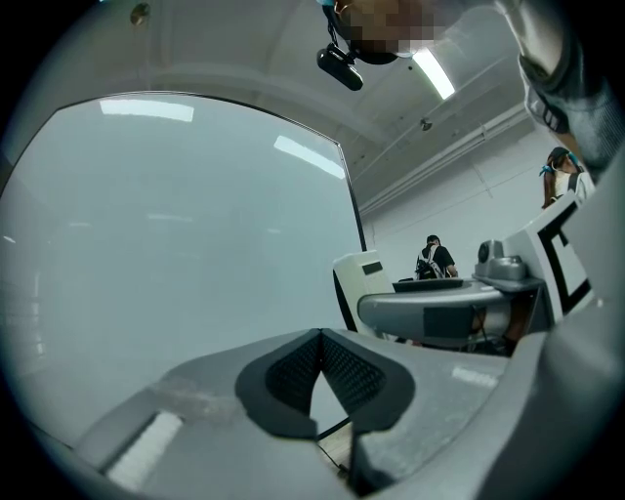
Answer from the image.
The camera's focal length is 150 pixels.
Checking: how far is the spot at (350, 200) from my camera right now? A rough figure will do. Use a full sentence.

Along the camera's viewing axis, the spot at (350, 200) is 42 cm out.

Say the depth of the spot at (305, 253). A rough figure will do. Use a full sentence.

The distance between the lens and the spot at (305, 253) is 29 cm.

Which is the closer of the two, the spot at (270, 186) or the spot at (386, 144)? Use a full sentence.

Checking the spot at (270, 186) against the spot at (386, 144), the one with less depth is the spot at (270, 186).

